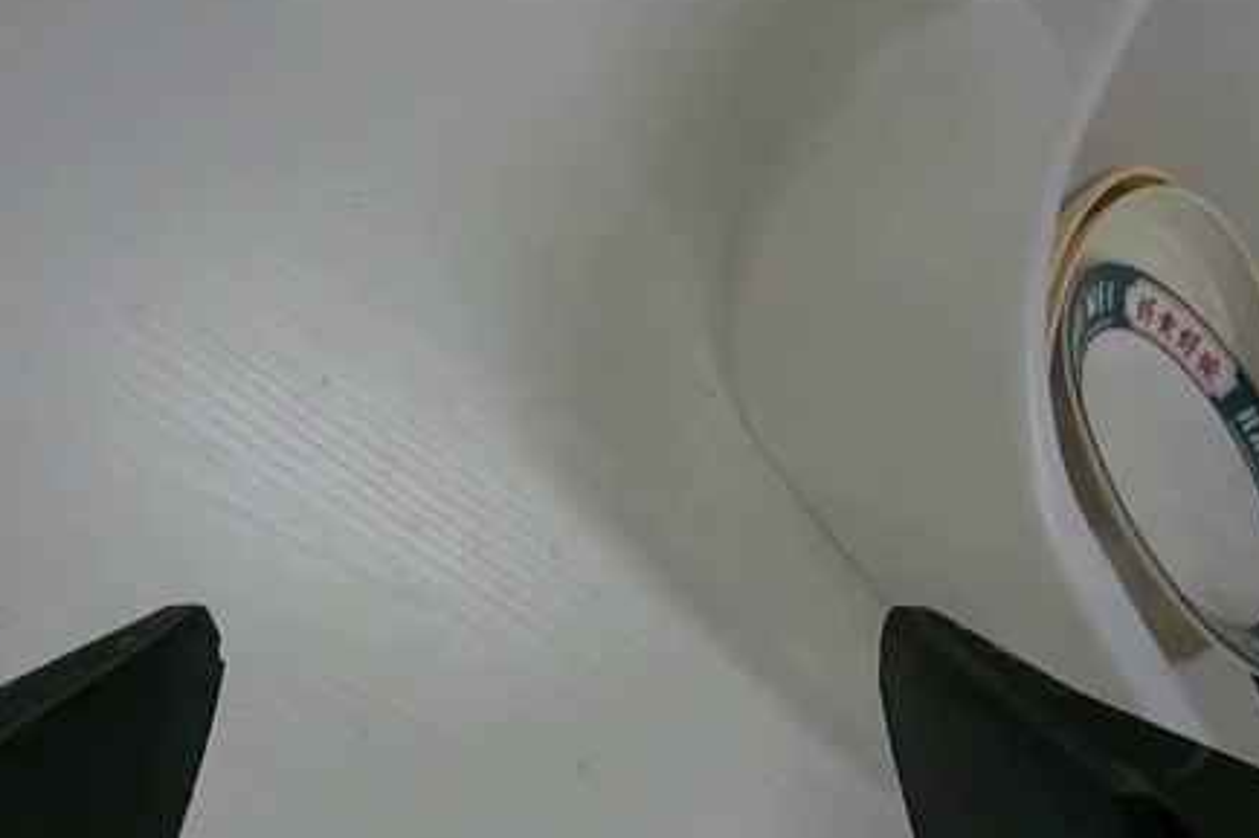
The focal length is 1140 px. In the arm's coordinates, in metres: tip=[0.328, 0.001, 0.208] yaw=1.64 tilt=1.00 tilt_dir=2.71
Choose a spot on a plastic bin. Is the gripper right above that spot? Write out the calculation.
Plastic bin: at (1222, 47)
Where the gripper would land: (148, 533)
Error right in the picture ≈ 0.388 m
Error up in the picture ≈ 0.181 m
Picture right, in the arm's axes = (cos(yaw), sin(yaw)) = (cos(1.64), sin(1.64)) = (-0.069, 0.998)
Picture up, in the arm's axes = (-sin(yaw), cos(yaw)) = (-0.998, -0.069)
Move = error right * picture right + error up * picture up = 0.388 * (-0.069, 0.998) + 0.181 * (-0.998, -0.069) = (-0.207, 0.375) m
Target = tip + move = (0.328, 0.001) + (-0.207, 0.375) = (0.121, 0.376) m
Distance to move = sqrt((-0.207)^2 + 0.375^2) = 0.428 m
Lined up (within 0.02 m)? 0.428 >= 0.02, so no
